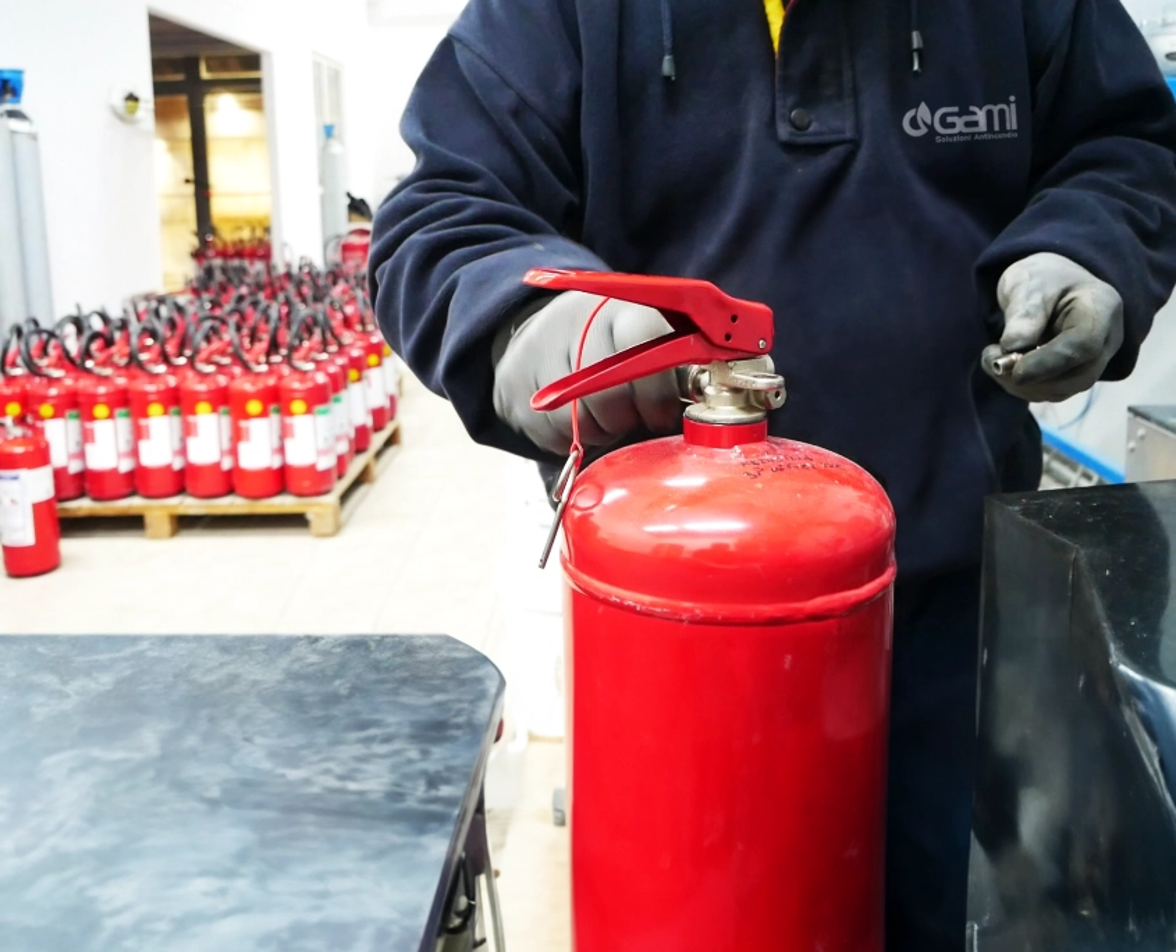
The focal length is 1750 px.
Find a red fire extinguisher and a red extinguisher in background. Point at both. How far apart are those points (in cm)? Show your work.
Red fire extinguisher: pixel (206, 423), depth ~ 487.8 cm
Red extinguisher in background: pixel (306, 419), depth ~ 490.8 cm
Offset in the image plane ~ 27.5 cm
Depth offset = 490.8 - 487.8 = 3.0 cm
Distance = sqrt(offset in the image plane**2 + depth offset**2) = sqrt(27.5**2 + 3.0**2) = 27.7 cm
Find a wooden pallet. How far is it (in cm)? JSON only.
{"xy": [241, 507], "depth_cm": 497.7}
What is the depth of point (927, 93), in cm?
229.6
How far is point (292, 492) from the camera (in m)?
5.009
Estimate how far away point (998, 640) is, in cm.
200.5
